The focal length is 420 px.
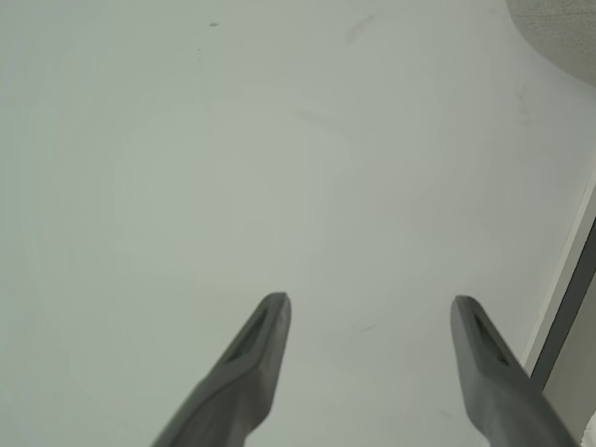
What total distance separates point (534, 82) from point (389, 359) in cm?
48.5

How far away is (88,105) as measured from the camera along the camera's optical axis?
0.553 m

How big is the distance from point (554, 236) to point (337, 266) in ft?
1.145

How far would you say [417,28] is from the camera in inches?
19.78

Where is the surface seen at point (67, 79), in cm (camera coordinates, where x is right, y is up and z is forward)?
(-26.0, 16.2, 54.3)

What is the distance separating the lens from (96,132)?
0.564 m

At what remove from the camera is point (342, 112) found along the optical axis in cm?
54.3

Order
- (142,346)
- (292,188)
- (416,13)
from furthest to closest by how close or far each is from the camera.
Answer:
(142,346), (292,188), (416,13)

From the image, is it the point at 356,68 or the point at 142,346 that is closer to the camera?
the point at 356,68

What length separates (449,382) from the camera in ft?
2.327

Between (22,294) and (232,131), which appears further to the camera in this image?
(22,294)

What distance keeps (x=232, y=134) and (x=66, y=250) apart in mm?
286

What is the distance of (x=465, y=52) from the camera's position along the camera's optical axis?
1.671 ft

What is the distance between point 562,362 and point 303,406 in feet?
1.608

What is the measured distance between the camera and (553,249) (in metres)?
0.604

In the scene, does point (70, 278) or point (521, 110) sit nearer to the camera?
point (521, 110)

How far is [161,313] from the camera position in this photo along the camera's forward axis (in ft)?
2.175

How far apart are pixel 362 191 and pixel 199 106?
0.745ft

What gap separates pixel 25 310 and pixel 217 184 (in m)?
0.354

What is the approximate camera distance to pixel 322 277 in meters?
0.632

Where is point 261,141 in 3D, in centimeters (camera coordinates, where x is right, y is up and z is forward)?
(-4.5, 10.3, 56.0)

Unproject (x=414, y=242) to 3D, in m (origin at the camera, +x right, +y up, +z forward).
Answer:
(0.173, -0.026, 0.606)

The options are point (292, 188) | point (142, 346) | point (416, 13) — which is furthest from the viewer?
point (142, 346)
